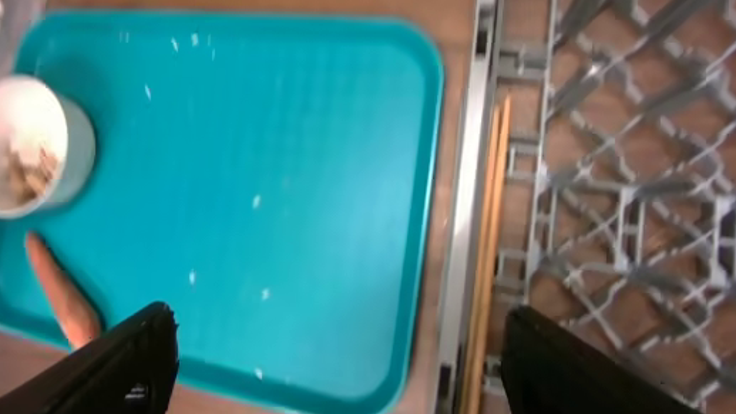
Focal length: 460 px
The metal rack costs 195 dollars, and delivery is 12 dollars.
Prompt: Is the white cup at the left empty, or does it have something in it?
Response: It has some small light brown pieces in it.

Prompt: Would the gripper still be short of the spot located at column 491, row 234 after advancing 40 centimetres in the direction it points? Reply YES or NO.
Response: NO.

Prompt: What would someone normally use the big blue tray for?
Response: Holding or carrying things

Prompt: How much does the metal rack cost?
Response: 195 dollars

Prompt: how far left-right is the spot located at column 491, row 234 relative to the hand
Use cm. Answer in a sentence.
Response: The side offset from the fingertips to the spot located at column 491, row 234 works out to 9.9 centimetres to the right.

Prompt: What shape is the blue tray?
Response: A rectangle with rounded corners

